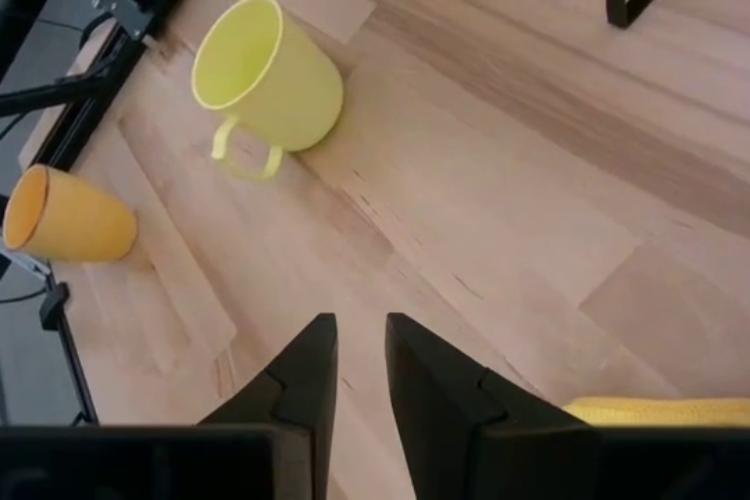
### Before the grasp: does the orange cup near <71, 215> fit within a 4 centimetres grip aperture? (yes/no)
no

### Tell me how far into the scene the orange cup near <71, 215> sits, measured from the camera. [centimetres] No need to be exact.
43 centimetres

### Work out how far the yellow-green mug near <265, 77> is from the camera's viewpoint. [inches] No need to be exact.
12 inches

